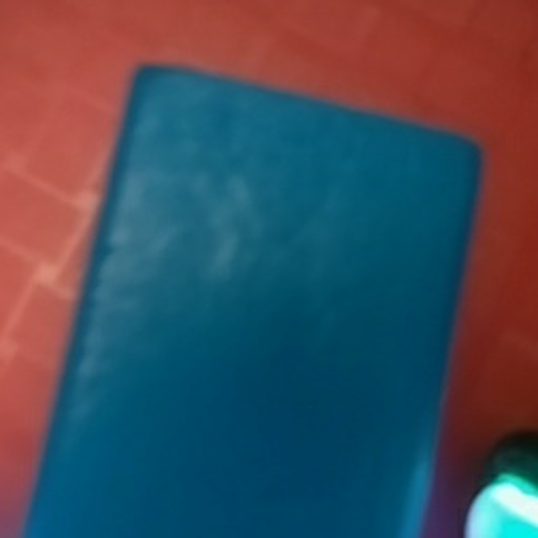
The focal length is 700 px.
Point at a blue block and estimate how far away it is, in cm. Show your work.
Location: (258, 458)
Edges: (53, 427), (423, 513)
Size in pixels = √((423 - 53)² + (513 - 427)²) = 380 px
Actual size ≈ 3.7 cm
Depth = focal length · actual size / size in pixels = 700 · 3.7 / 380 = 6.8 cm
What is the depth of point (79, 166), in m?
0.07
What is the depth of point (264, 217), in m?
0.07
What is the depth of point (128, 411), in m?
0.07
